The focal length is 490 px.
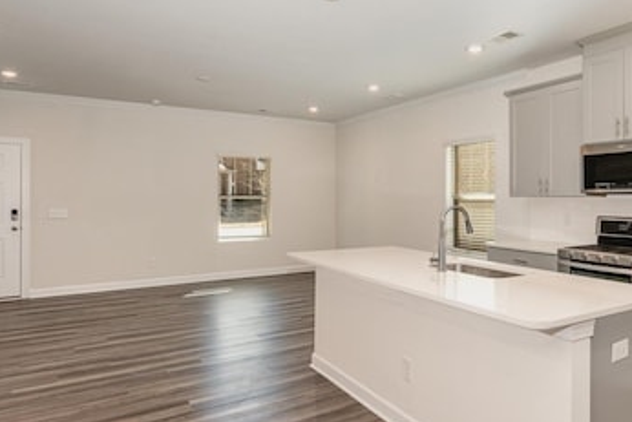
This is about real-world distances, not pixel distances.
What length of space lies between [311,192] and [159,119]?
2.61m

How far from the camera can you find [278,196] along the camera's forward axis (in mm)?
8418

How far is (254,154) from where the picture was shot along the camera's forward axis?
27.1 ft

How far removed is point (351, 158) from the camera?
8.25 metres

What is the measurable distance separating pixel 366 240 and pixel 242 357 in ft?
12.9

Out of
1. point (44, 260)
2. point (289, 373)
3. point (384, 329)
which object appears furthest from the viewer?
point (44, 260)

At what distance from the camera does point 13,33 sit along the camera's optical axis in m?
4.48

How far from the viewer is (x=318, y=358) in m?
3.79

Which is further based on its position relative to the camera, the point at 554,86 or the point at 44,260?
the point at 44,260

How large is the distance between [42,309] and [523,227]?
18.4 feet

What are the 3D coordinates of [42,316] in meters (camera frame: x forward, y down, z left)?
(5.99, 1.16, 2.90)

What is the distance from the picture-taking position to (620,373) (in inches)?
75.9

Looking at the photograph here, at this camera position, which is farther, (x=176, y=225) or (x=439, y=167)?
(x=176, y=225)

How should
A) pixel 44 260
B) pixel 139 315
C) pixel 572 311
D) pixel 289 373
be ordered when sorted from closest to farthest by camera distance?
pixel 572 311, pixel 289 373, pixel 139 315, pixel 44 260

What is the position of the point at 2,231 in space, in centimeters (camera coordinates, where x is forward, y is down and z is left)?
(694, 25, 381)

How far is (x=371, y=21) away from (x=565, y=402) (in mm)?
2911

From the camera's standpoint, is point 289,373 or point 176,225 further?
point 176,225

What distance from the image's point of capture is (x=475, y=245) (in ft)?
19.0

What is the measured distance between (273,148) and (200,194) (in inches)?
54.2

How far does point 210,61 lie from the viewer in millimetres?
5008

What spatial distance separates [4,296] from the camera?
6986 mm

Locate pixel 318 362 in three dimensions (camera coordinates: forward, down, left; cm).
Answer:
(379, 116, -5)

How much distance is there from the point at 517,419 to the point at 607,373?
0.43 meters
